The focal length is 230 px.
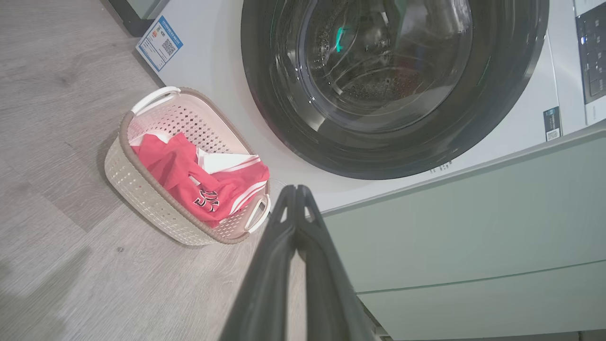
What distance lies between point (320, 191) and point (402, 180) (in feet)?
0.701

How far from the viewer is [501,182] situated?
0.524 m

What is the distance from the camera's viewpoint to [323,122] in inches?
20.34

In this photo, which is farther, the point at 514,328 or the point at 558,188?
the point at 514,328

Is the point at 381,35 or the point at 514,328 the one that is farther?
the point at 514,328

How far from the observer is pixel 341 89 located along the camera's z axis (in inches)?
20.16

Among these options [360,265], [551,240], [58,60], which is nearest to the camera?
[58,60]

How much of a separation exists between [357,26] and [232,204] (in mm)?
451

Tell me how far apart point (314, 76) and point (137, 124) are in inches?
14.19

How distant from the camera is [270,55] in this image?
448 mm

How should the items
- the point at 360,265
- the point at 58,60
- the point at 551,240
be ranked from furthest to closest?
the point at 360,265 → the point at 551,240 → the point at 58,60

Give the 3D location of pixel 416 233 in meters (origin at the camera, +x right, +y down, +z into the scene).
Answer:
(0.331, 0.156, 0.675)

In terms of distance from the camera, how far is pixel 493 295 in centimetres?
75.7

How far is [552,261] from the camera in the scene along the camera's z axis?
0.615 m

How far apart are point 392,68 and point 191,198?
0.470m

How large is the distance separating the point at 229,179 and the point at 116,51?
40.9 cm

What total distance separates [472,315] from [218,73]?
1.173 m

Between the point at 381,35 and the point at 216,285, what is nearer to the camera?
the point at 381,35

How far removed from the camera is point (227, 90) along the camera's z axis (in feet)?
1.785

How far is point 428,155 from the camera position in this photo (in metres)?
0.479

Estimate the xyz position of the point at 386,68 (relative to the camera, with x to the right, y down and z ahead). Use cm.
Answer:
(16.9, -22.6, 46.7)

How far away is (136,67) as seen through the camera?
568 millimetres

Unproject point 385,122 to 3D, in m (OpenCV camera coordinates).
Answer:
(0.181, -0.128, 0.513)
